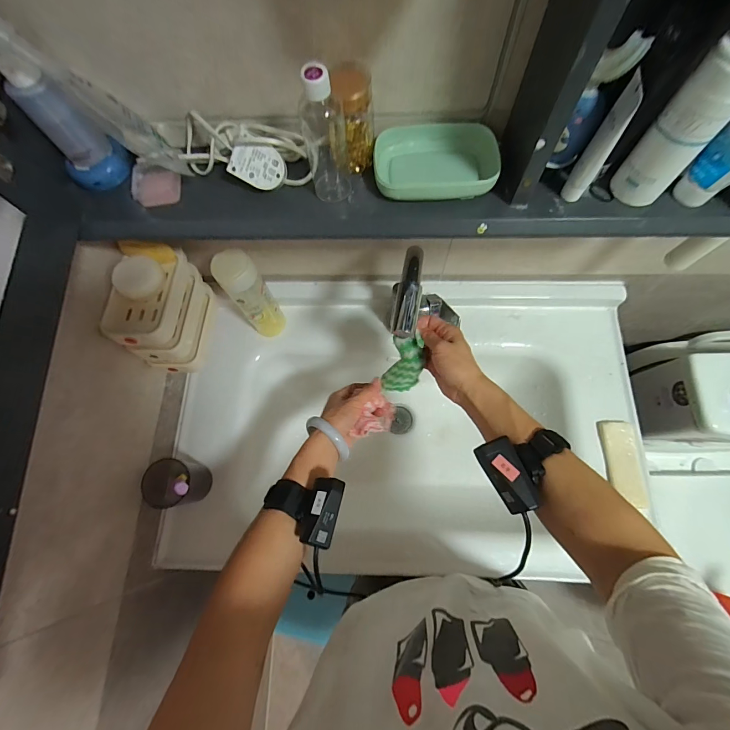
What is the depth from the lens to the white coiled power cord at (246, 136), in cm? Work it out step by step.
Edge pixels: (180, 155), (312, 173)
Physical span parallel to the image plane ≈ 14.0 cm
Apparent span = √((312 - 180)² + (173 - 155)²) = 133 px
Focal length ≈ 360 px
Distance = focal length × physical span / apparent span = 360 × 14.0 / 133 = 37.9 cm
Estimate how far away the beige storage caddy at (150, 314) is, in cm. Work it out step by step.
Edge pixels: (171, 248), (145, 362)
Physical span parallel to the image plane ≈ 17.4 cm
Apparent span = √((171 - 145)² + (362 - 248)²) = 117 px
Distance = focal length × physical span / apparent span = 360 × 17.4 / 117 = 53.5 cm
